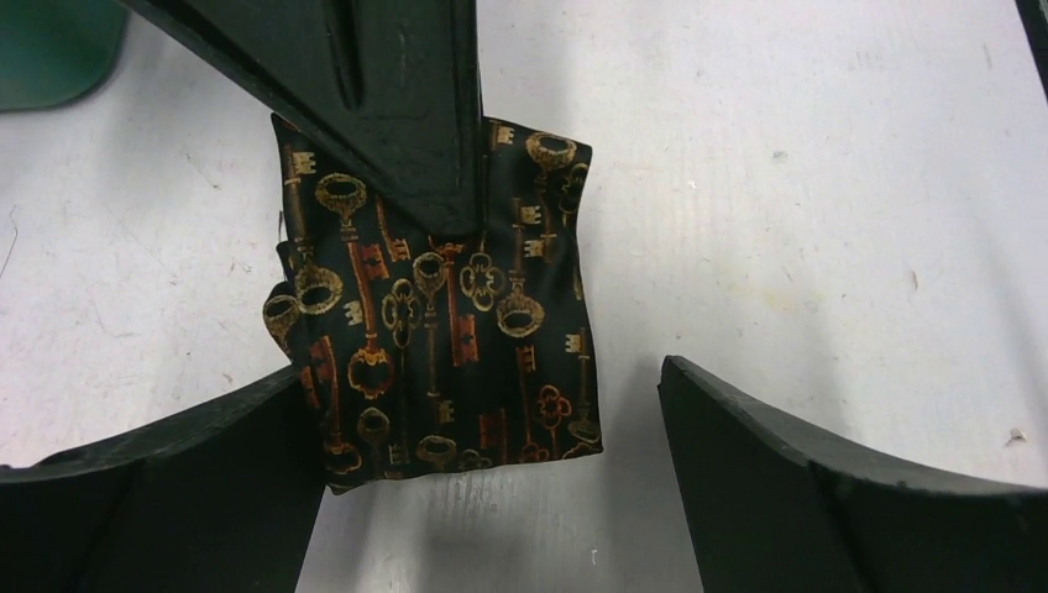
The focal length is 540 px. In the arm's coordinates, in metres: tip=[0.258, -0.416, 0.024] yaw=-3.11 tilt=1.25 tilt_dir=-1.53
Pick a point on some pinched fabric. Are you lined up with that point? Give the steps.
Pinched fabric: at (426, 326)
Where the gripper would land if lowered vertically: (502, 364)
Error right in the image ≈ -0.013 m
Error up in the image ≈ -0.002 m
Image right, in the arm's axes = (cos(yaw), sin(yaw)) = (cos(-3.11), sin(-3.11)) = (-1.000, -0.032)
Image up, in the arm's axes = (-sin(yaw), cos(yaw)) = (0.032, -1.000)
Move = error right × image right + error up × image up = -0.013 × (-1.000, -0.032) + (-0.002) × (0.032, -1.000) = (0.013, 0.002) m
New position = tip + move = (0.258, -0.416) + (0.013, 0.002) = (0.271, -0.414) m
Distance to move = √(0.013² + 0.002²) = 0.013 m
Lined up (within 0.02 m)? 0.013 < 0.02, so yes
